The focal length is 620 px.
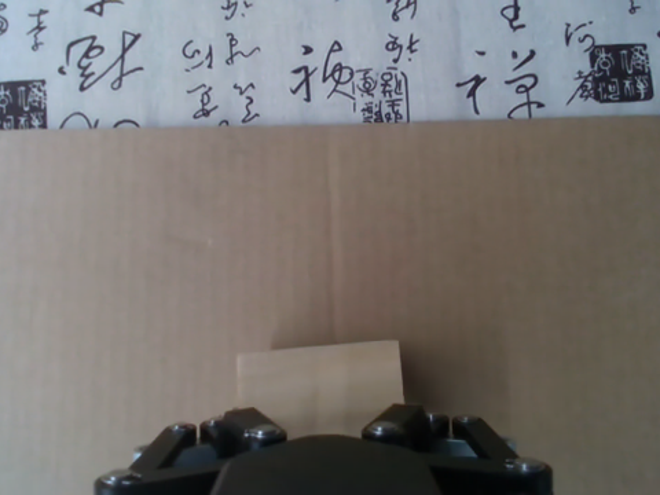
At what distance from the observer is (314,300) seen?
297mm

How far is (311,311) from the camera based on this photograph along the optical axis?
0.297 metres

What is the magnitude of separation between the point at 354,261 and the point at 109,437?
0.460 ft

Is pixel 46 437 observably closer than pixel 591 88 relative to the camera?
Yes

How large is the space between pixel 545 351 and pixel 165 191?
19.7cm

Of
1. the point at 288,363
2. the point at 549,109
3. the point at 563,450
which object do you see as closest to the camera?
the point at 288,363

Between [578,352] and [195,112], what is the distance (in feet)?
0.724

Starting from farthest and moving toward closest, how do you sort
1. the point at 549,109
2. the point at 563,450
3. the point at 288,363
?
1. the point at 549,109
2. the point at 563,450
3. the point at 288,363

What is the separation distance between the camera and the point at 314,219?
303mm

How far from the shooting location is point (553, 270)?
0.297m

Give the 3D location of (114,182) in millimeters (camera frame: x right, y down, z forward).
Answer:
(-106, -32, 306)

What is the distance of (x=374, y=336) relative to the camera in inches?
11.59

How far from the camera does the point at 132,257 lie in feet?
0.989

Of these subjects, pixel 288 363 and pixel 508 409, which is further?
pixel 508 409

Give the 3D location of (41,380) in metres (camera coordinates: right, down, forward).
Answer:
(-0.135, 0.062, 0.295)

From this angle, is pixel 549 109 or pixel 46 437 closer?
pixel 46 437

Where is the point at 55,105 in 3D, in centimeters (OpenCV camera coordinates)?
(-13.9, -7.2, 31.8)

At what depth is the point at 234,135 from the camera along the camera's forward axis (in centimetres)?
30.9

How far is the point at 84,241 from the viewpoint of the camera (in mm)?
303

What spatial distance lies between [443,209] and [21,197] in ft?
0.677

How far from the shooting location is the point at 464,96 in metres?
0.314

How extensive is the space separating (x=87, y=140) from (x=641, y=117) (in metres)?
0.274

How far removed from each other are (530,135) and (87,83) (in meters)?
0.225
